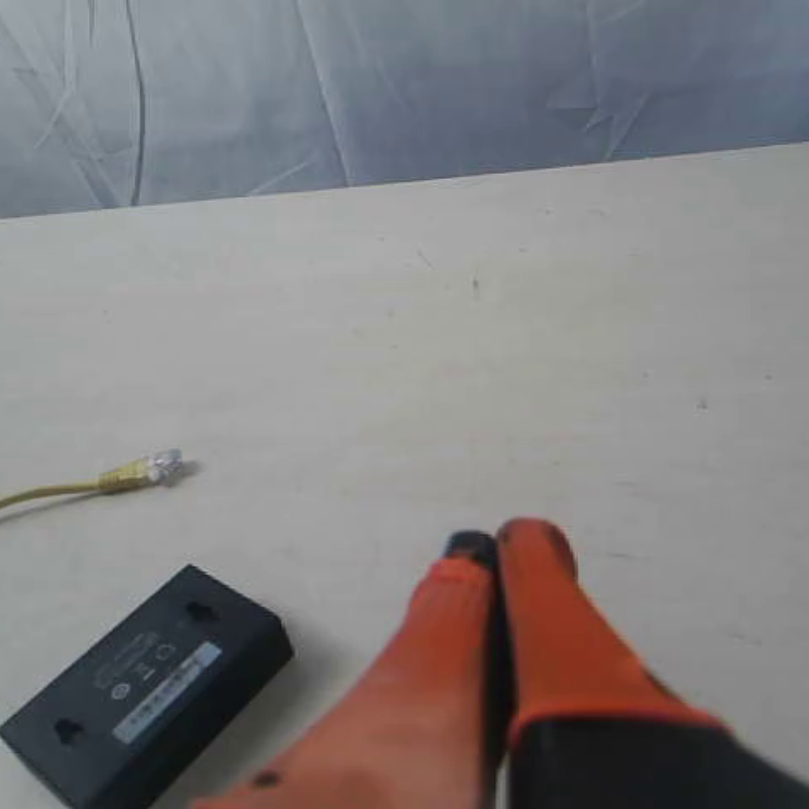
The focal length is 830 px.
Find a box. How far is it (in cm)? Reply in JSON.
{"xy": [140, 681], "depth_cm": 29.2}
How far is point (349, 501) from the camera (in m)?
0.384
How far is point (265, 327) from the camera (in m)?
0.515
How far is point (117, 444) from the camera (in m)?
0.436
